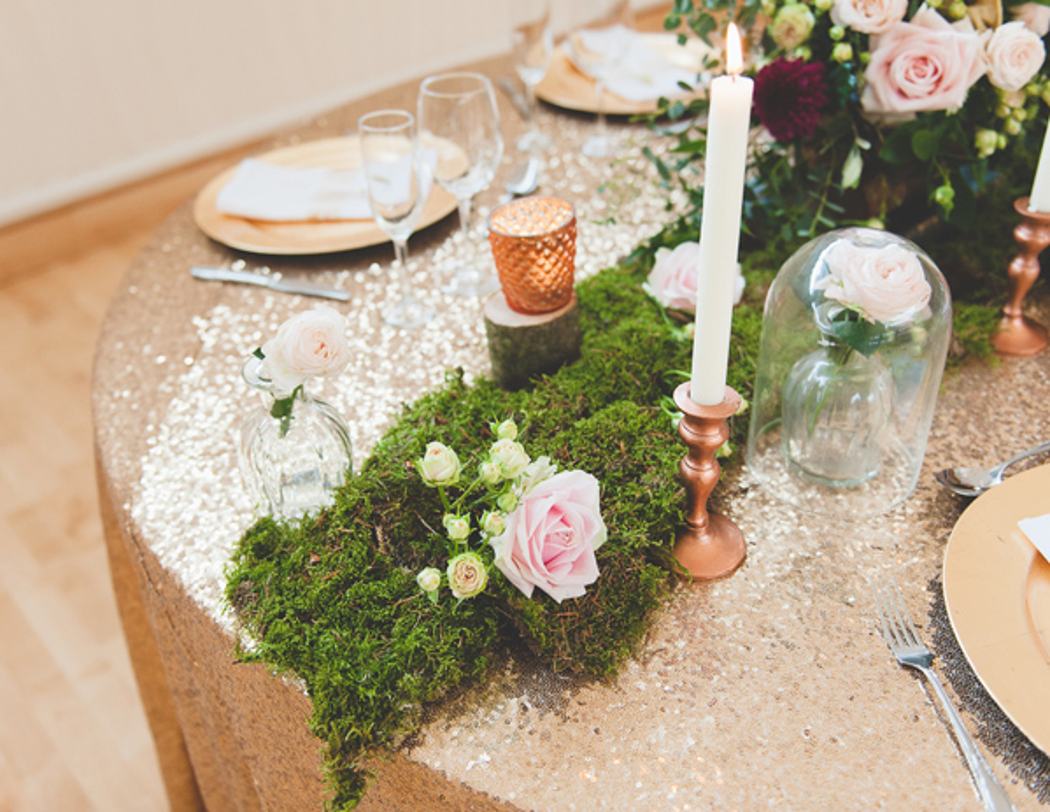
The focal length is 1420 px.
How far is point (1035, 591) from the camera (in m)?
1.096
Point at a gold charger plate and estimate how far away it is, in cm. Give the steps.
Position in the image: (312, 227)
Endpoints: (193, 216), (453, 199)
Size in pixels = √((453 − 193)² + (216 − 199)²) = 261 px
Physical size ≈ 29.3 cm
Distance = focal length × physical size ÷ size in pixels = 1420 × 29.3 ÷ 261 = 159.4 cm
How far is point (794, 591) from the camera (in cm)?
115.2
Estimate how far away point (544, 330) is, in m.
1.287
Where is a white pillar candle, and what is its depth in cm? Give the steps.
Position in the image: (721, 227)
Endpoints: (707, 402), (735, 27)
Size in pixels = √((735 − 707)² + (402 − 27)²) = 376 px
Physical size ≈ 27.3 cm
Distance = focal length × physical size ÷ size in pixels = 1420 × 27.3 ÷ 376 = 103.1 cm
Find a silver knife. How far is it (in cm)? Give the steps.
Position in the image: (269, 283)
Endpoints: (190, 269), (349, 295)
Size in pixels = √((349 − 190)² + (295 − 269)²) = 161 px
Physical size ≈ 17.5 cm
Distance = focal length × physical size ÷ size in pixels = 1420 × 17.5 ÷ 161 = 154.3 cm
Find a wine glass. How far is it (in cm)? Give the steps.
Position in the image: (463, 153)
Endpoints: (456, 74), (474, 295)
Size in pixels = √((474 − 456)² + (295 − 74)²) = 222 px
Physical size ≈ 22.8 cm
Distance = focal length × physical size ÷ size in pixels = 1420 × 22.8 ÷ 222 = 145.8 cm
